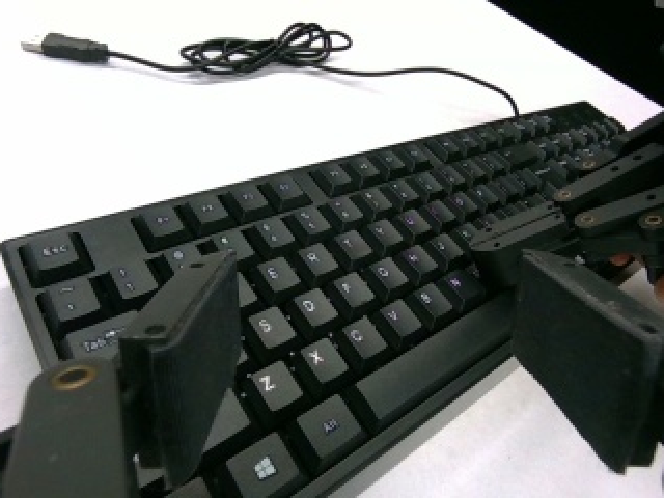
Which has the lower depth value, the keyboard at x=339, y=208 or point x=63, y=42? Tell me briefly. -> Going with the keyboard at x=339, y=208.
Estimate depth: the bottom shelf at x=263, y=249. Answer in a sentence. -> I can't see the bottom shelf here.
